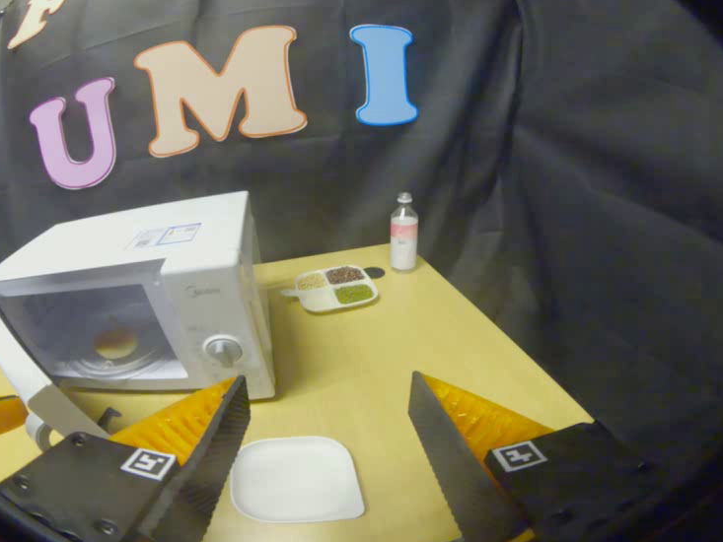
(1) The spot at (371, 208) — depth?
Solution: 31.6 inches.
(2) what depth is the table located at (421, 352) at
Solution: 19.9 inches.
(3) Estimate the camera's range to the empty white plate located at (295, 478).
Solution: 11.6 inches.
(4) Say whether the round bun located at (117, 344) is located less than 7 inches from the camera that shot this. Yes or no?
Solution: No.
